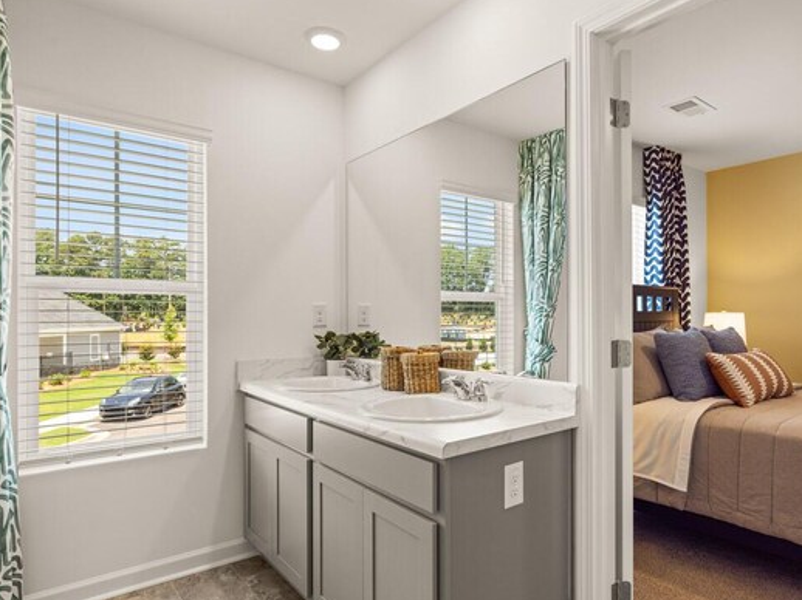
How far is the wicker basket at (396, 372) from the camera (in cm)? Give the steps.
Opposite edges: (397, 346), (397, 391)
True size ≈ 20.2 cm
Size in the image = 391 - 346 = 45 px
Focal length ≈ 530 px
Distance = focal length × true size / size in the image = 530 × 20.2 / 45 = 237.9 cm
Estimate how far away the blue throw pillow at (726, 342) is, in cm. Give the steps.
Opposite edges: (699, 329), (747, 350)
True size ≈ 34.6 cm
Size in the image = √((747 - 699)² + (350 - 329)²) = 52 px
Distance = focal length × true size / size in the image = 530 × 34.6 / 52 = 352.7 cm
